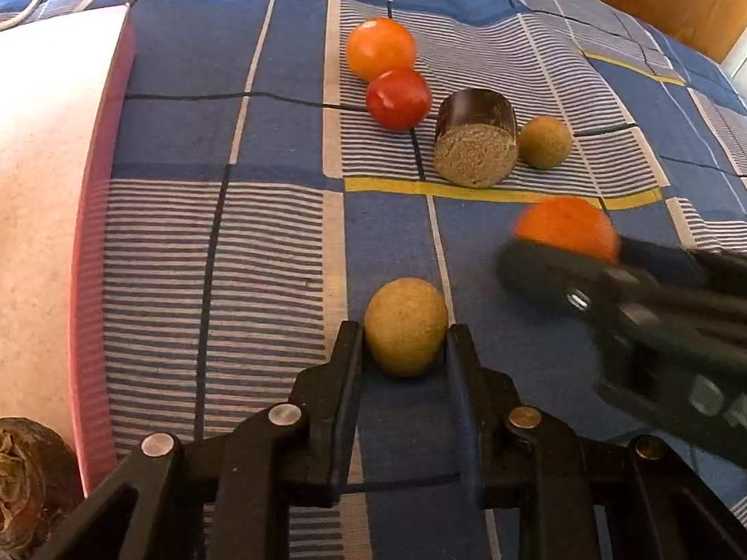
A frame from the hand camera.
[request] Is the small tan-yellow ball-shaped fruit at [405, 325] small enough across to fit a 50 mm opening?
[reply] Yep.
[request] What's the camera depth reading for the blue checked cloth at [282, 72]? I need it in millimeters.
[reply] Approx. 191 mm.
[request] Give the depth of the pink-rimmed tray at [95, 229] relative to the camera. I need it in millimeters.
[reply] Approx. 106 mm.
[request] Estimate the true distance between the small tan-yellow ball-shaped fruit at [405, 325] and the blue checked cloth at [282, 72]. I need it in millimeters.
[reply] Approx. 143 mm.
